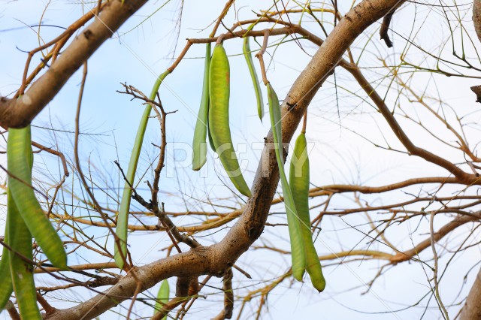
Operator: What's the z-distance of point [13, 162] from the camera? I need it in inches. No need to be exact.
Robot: Around 72 inches
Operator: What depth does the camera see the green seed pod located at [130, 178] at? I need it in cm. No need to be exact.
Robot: Around 195 centimeters
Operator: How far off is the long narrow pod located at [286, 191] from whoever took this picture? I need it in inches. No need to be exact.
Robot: Around 71 inches
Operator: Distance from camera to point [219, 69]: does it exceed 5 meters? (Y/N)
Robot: N
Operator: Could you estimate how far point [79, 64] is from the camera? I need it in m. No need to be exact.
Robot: Around 1.71 meters
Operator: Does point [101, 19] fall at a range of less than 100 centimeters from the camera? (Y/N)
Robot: N
